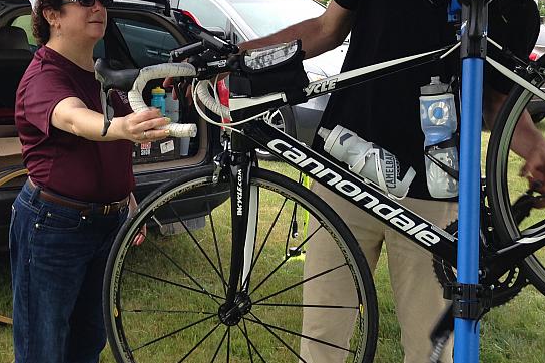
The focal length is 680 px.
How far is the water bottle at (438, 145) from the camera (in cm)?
187.3
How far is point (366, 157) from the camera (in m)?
1.979
